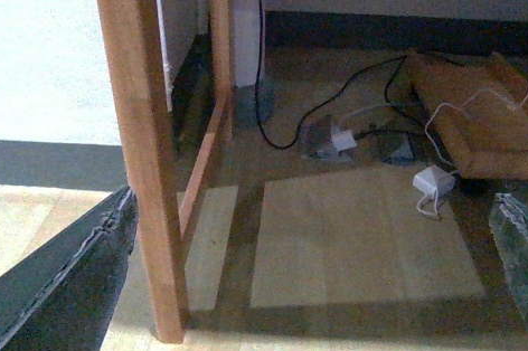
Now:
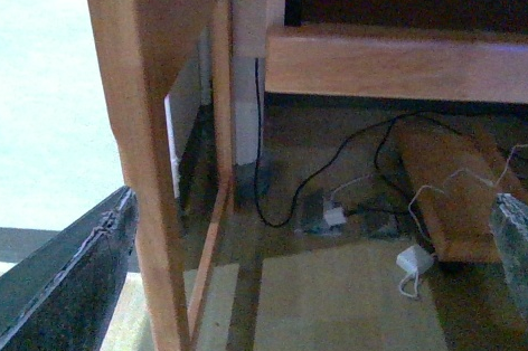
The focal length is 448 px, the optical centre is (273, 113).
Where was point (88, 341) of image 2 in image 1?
on the gripper
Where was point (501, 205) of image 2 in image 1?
on the gripper
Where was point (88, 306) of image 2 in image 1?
on the gripper
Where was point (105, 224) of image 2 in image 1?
on the gripper
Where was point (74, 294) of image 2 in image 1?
on the gripper
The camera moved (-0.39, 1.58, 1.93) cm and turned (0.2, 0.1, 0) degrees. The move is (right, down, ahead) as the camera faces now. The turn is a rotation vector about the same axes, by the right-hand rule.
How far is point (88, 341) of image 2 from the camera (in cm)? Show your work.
Match in image 1: it moves with the camera, so can't triangulate
Estimated depth ~ 8.1 cm
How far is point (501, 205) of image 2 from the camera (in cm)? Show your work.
Match in image 1: it moves with the camera, so can't triangulate
Estimated depth ~ 9.8 cm
